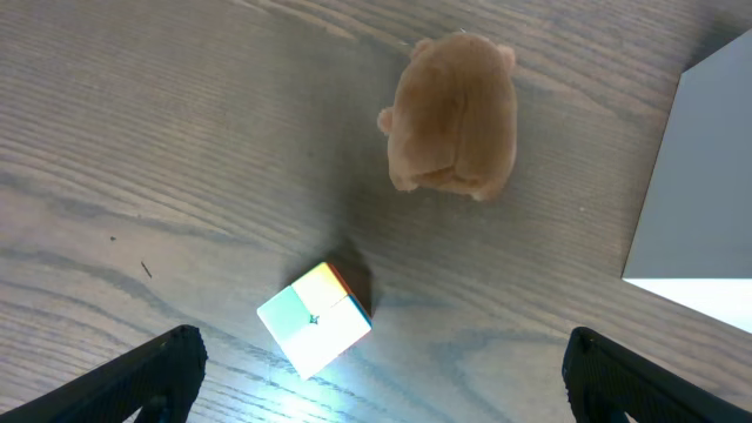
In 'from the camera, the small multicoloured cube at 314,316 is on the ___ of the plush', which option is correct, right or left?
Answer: left
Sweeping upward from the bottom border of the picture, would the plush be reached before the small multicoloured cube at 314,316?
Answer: no
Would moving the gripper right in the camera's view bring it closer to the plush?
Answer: yes
